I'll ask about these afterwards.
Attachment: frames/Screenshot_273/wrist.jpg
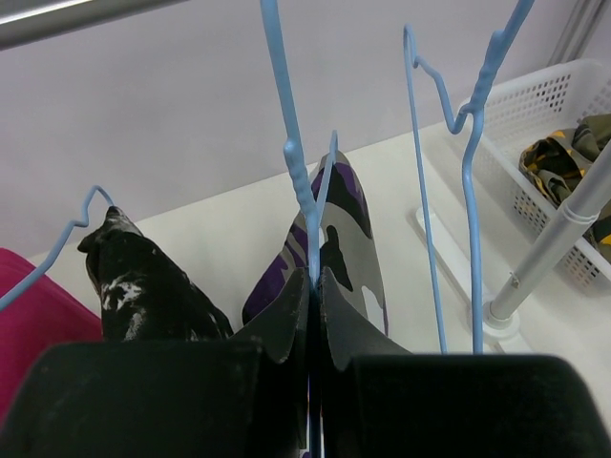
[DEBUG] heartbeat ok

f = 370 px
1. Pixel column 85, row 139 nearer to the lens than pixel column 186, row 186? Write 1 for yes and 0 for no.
1
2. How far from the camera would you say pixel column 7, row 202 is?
527 millimetres.
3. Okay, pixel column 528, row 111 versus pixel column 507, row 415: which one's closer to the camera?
Pixel column 507, row 415.
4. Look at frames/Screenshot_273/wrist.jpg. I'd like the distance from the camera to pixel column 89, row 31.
399 millimetres.
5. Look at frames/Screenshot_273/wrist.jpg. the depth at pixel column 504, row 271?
513 millimetres.
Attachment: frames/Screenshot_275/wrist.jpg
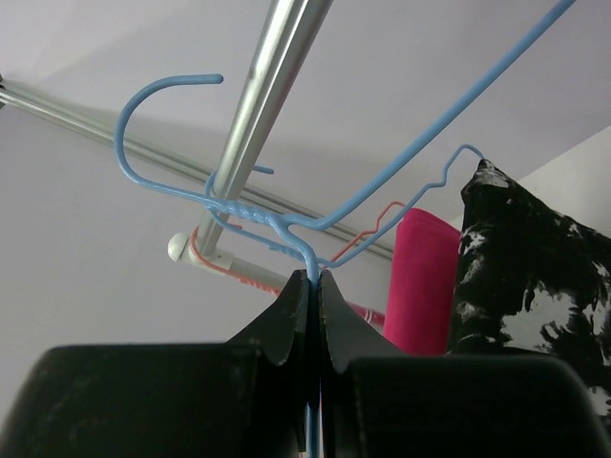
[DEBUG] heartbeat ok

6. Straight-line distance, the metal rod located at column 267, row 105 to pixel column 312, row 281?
87 millimetres.
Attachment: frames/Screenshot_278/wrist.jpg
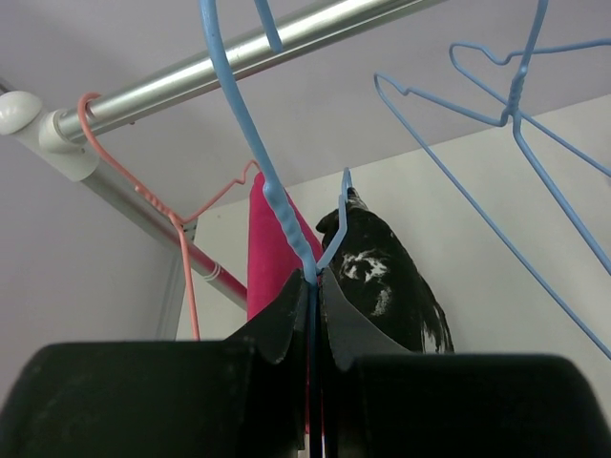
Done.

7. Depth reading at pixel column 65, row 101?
618 millimetres.
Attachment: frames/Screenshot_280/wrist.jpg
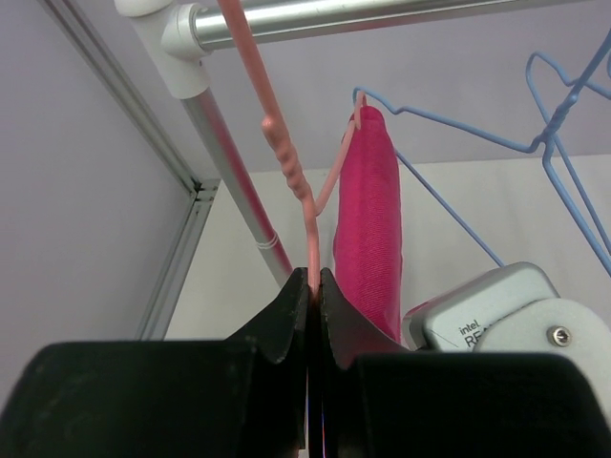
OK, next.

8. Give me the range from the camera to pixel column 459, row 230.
609 millimetres.
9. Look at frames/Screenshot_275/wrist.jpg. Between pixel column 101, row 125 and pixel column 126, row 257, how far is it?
285 millimetres.
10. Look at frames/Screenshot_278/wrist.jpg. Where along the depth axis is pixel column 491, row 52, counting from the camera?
555 millimetres.
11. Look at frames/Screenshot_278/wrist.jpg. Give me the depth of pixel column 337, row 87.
603 millimetres.
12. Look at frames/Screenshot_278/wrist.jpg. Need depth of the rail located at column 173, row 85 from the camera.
202 millimetres.
